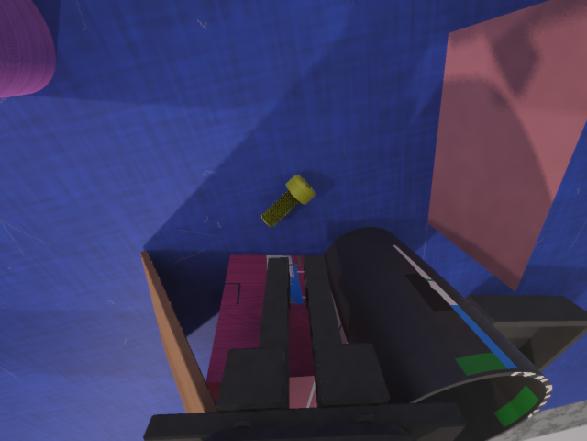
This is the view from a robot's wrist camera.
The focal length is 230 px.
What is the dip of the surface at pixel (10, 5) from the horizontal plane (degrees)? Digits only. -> 84
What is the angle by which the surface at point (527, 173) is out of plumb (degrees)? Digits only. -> 0
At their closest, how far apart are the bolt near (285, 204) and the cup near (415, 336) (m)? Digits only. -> 0.046
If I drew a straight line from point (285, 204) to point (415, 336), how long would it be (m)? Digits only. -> 0.097
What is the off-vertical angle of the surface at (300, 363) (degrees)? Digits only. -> 0
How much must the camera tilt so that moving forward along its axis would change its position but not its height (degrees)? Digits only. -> 60
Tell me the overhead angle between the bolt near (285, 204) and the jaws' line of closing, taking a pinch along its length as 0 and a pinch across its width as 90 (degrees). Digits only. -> 41
